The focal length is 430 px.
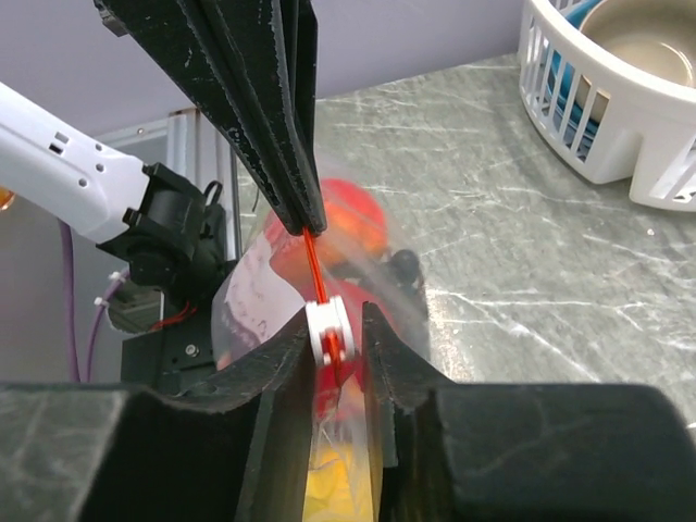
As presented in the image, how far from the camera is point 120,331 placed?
45.7cm

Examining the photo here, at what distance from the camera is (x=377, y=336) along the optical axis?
0.350 ft

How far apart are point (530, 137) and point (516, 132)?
0.019m

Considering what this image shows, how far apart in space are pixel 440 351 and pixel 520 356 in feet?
0.237

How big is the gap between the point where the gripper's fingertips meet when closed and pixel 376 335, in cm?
4.3

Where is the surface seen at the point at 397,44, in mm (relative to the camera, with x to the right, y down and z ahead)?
(59, -307, 608)

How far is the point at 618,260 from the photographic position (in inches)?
16.81

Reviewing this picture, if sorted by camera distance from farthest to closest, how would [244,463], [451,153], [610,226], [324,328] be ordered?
[451,153] > [610,226] > [324,328] > [244,463]

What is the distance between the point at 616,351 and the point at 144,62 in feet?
2.116

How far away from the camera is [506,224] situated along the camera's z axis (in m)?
0.465

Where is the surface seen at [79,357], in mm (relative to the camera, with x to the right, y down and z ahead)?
(-292, 104, 448)

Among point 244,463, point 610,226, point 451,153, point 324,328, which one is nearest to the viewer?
point 244,463

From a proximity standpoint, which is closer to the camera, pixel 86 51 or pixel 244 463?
pixel 244 463

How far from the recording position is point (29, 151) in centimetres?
28.1

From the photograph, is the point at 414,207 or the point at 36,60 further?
the point at 36,60

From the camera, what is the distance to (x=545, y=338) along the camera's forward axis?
39.8cm

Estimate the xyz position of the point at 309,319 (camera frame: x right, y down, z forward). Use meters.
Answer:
(-0.014, 0.017, 0.124)

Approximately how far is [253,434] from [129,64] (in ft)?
2.077

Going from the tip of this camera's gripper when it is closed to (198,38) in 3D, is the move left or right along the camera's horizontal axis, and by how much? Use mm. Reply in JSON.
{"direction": "left", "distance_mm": 32}

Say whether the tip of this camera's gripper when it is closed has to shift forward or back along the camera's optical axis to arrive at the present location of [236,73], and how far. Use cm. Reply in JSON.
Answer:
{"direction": "back", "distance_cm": 4.1}

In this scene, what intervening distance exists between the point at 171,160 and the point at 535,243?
1.561 ft

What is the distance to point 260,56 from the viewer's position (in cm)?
10.6

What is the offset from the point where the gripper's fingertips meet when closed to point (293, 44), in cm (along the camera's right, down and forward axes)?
(-1.4, -8.3, -2.2)

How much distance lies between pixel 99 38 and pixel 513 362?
0.606 m

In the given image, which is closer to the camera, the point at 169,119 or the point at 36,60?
the point at 36,60

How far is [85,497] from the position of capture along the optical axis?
1.28 inches

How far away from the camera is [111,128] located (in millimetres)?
632
